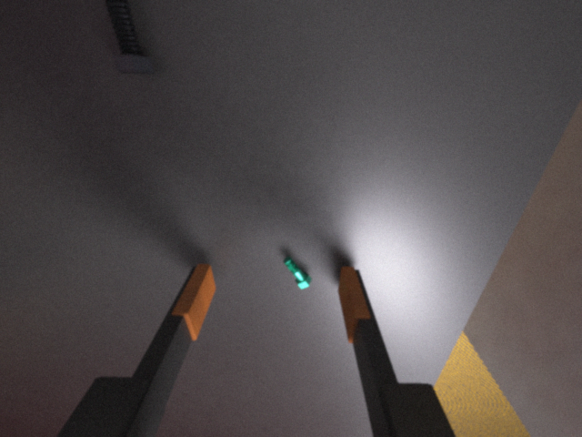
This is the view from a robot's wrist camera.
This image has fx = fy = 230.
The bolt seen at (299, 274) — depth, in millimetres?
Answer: Roughly 144 mm from the viewpoint.
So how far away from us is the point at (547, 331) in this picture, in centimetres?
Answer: It's about 42.5 cm away.
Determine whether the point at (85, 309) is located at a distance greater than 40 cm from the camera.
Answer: no
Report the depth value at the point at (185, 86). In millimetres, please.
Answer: It's roughly 101 mm from the lens.
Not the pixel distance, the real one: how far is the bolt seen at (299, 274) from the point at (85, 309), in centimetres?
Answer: I get 18.2 cm.
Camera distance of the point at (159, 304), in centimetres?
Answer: 17.7 cm.
